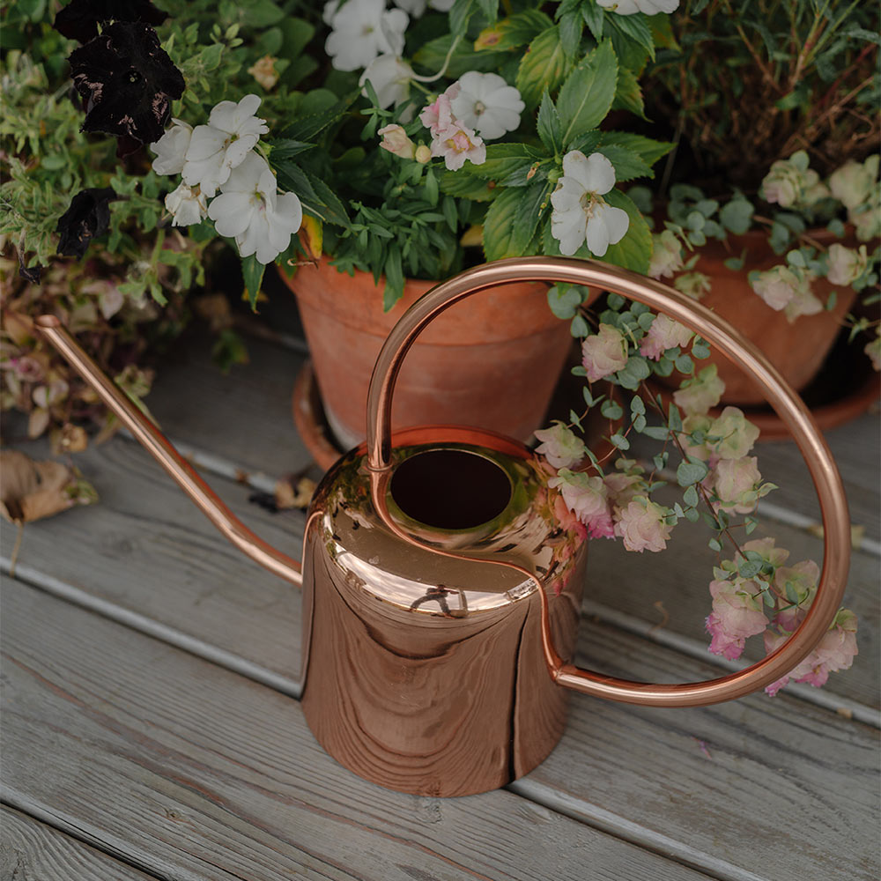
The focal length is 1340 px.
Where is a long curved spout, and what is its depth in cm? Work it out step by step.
Position in the image: (168, 455)
Edge pixels: (39, 318), (298, 585)
Span in pixels = √((298 − 39)² + (585 − 318)²) = 372 px
Physical span ≈ 18.1 cm
Distance = focal length × physical span ÷ span in pixels = 1340 × 18.1 ÷ 372 = 65.2 cm
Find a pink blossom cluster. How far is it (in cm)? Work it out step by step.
Position in the image: (786, 618)
Edge pixels: (717, 572), (849, 665)
Span in pixels = √((849 − 717)² + (665 − 572)²) = 161 px
Physical span ≈ 7.0 cm
Distance = focal length × physical span ÷ span in pixels = 1340 × 7.0 ÷ 161 = 58.3 cm
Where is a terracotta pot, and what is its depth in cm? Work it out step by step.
Position in the image: (440, 364)
Edge pixels: (306, 335), (559, 372)
Span in pixels = √((559 − 306)² + (372 − 335)²) = 256 px
Physical span ≈ 13.6 cm
Distance = focal length × physical span ÷ span in pixels = 1340 × 13.6 ÷ 256 = 71.2 cm
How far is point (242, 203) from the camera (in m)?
0.576
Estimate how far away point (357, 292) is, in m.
0.674
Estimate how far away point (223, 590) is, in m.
0.735
